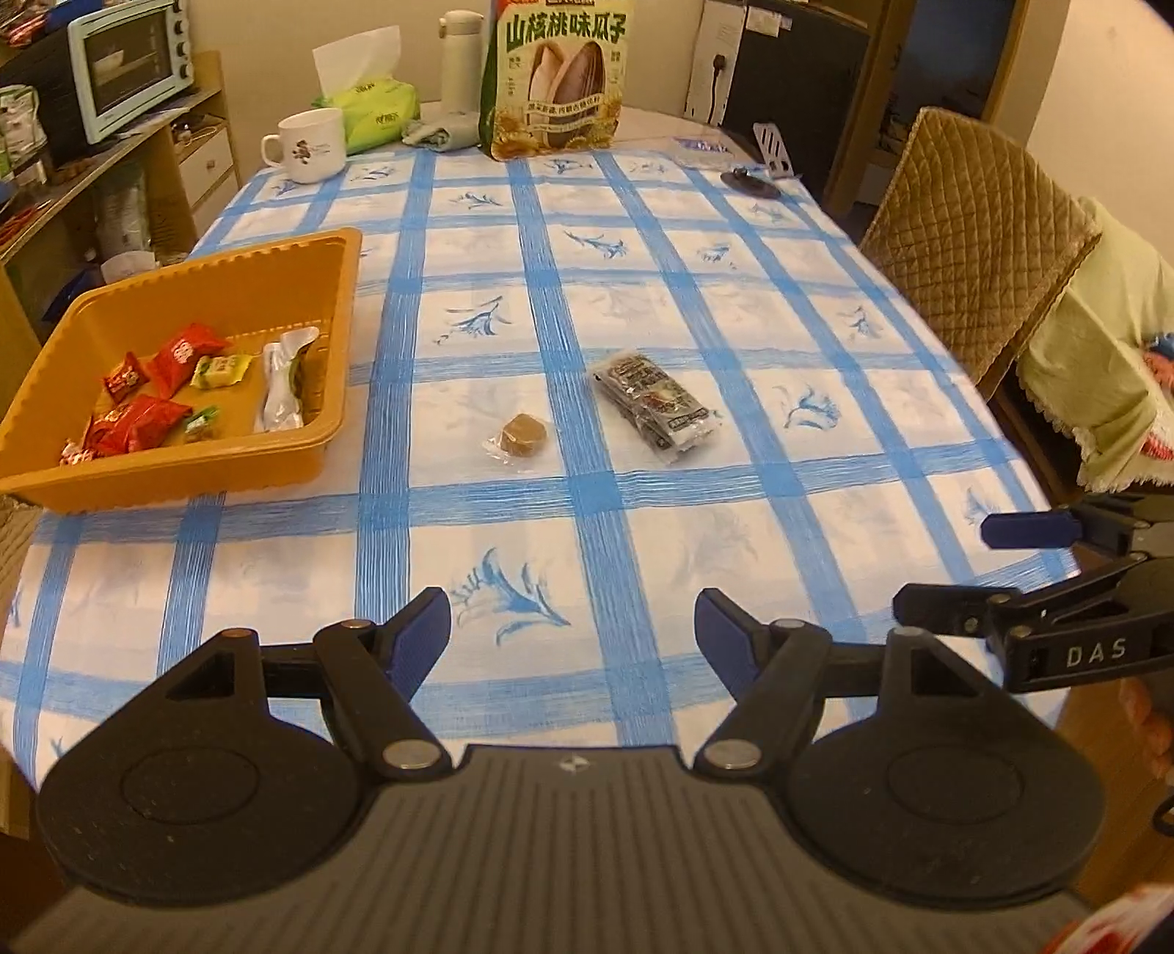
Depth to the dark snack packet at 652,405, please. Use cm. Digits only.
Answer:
33.0
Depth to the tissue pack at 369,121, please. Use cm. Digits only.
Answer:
61.0
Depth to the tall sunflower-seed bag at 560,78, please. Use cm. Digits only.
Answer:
56.2
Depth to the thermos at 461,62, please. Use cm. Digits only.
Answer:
67.9
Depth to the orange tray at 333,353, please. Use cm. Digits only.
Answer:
27.1
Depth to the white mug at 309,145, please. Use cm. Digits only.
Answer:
52.0
